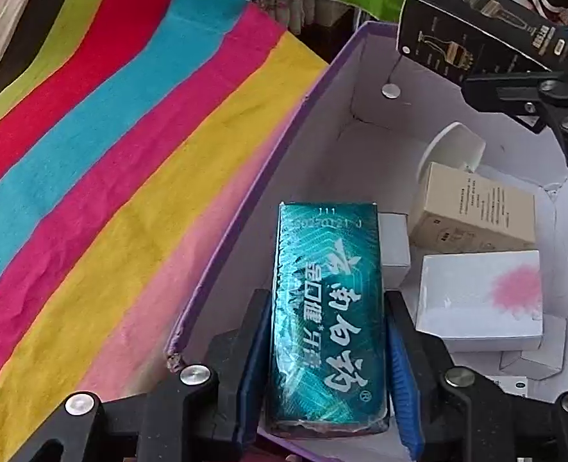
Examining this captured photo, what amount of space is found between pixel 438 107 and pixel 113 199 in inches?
11.45

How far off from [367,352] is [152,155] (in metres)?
0.191

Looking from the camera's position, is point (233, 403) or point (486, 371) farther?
point (486, 371)

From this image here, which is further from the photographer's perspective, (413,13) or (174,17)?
(174,17)

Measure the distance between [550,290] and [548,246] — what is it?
0.168 feet

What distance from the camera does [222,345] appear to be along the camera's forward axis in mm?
98

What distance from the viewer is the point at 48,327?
0.179 metres

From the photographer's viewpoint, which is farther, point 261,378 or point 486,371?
point 486,371

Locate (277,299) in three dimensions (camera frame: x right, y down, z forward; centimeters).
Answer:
(-0.2, 1.9, 10.7)

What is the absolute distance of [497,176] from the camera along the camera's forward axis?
13.96 inches

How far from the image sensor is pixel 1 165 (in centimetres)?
23.6

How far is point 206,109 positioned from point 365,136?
0.588 feet

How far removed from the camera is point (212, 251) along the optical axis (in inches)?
7.83

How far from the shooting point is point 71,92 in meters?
0.273

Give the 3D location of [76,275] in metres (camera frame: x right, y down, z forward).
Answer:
(-0.114, 0.026, 0.195)

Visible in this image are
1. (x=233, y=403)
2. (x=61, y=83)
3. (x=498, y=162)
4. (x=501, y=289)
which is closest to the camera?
(x=233, y=403)

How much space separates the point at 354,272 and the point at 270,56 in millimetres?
229

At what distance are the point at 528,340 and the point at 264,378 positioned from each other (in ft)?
0.652

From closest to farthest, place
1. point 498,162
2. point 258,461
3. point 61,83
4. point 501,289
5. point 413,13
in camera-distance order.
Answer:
point 413,13 → point 258,461 → point 501,289 → point 61,83 → point 498,162

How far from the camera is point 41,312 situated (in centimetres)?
18.3

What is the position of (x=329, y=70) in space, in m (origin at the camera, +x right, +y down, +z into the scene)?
(0.031, -0.114, 0.263)

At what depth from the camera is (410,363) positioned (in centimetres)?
8.5

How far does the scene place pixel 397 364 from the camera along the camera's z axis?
91 millimetres
